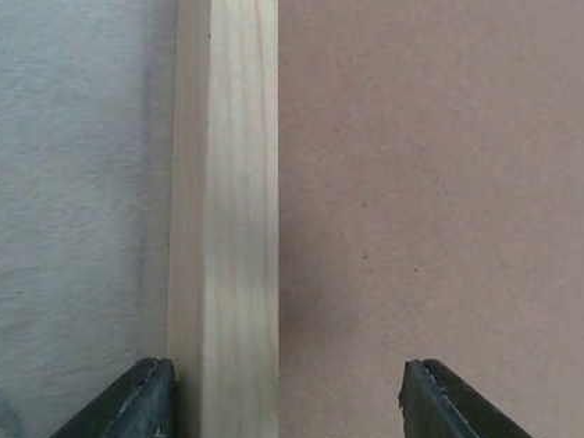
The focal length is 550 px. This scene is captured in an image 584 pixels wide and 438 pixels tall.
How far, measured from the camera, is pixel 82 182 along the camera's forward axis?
0.314 feet

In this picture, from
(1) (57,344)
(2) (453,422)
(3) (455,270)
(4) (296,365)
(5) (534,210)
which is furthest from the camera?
(5) (534,210)

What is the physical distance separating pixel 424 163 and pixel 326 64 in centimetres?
3.9

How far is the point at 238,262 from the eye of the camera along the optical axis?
9.3 centimetres

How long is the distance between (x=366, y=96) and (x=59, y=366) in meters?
0.092

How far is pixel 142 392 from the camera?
8.0cm

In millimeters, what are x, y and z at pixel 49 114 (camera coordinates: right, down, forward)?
(-43, -18, 94)

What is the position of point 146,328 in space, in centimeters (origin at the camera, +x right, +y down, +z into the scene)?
(-2.7, 2.0, 10.0)

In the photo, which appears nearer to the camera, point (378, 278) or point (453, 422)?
point (453, 422)

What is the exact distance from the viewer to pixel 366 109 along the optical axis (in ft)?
0.444

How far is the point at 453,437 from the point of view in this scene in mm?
70

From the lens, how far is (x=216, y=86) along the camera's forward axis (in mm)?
94

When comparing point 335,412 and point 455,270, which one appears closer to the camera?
point 335,412

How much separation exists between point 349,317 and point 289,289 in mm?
18

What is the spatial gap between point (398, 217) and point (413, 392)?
0.186 feet

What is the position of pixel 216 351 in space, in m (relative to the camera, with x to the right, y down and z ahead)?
(-0.012, 0.021, 0.088)

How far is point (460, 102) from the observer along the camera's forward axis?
159 mm

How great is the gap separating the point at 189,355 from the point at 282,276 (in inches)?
1.21

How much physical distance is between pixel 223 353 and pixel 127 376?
0.015 meters

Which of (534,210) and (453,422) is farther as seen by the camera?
(534,210)

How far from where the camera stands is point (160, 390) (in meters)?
0.085

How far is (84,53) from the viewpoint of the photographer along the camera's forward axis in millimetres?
98

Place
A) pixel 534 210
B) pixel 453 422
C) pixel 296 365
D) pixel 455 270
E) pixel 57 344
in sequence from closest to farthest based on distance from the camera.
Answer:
pixel 453 422 → pixel 57 344 → pixel 296 365 → pixel 455 270 → pixel 534 210
